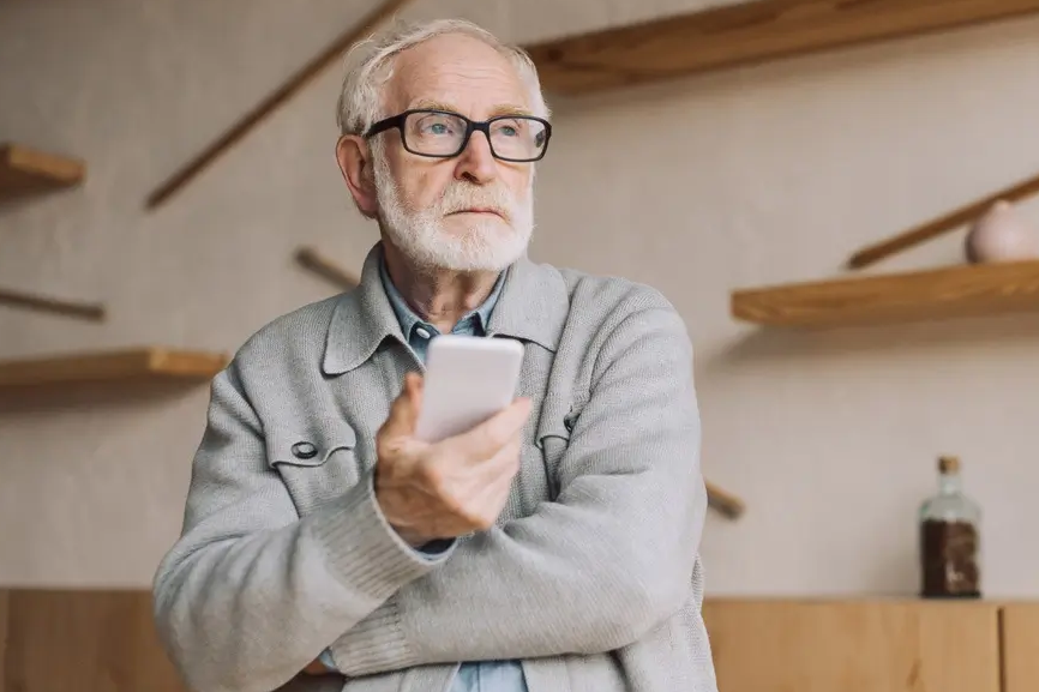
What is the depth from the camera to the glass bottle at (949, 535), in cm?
218.4
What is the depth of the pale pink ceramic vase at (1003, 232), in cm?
214.8
